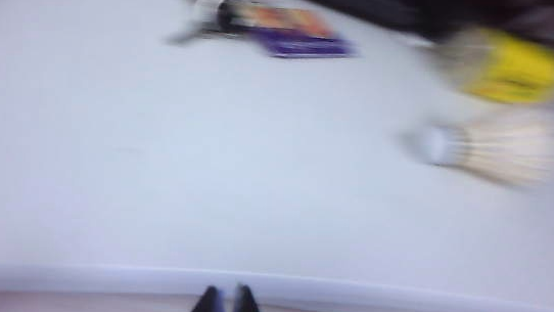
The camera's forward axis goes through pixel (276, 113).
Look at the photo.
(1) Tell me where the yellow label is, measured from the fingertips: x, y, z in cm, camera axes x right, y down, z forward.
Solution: (24.4, -7.8, 34.7)
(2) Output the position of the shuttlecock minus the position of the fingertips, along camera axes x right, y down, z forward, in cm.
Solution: (17.4, -1.4, 22.8)
